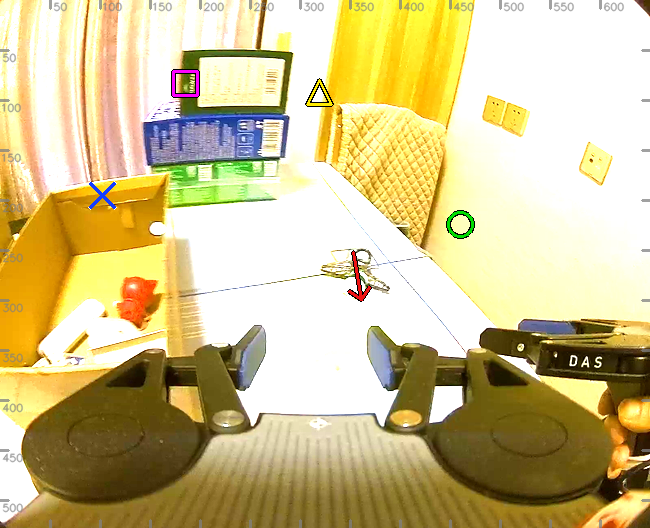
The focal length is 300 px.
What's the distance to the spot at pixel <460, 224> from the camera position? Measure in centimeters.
The spot at pixel <460, 224> has a depth from the camera of 101.2 cm.
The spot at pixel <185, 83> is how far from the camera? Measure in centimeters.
Looking through the camera, the spot at pixel <185, 83> is about 43.0 cm away.
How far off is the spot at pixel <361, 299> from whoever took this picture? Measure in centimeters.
The camera is separated from the spot at pixel <361, 299> by 44.1 cm.
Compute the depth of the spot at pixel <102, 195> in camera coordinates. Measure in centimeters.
The estimated depth of the spot at pixel <102, 195> from the camera is 37.3 cm.
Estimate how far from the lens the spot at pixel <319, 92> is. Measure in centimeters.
From where the picture was taken, the spot at pixel <319, 92> is about 76.8 cm away.
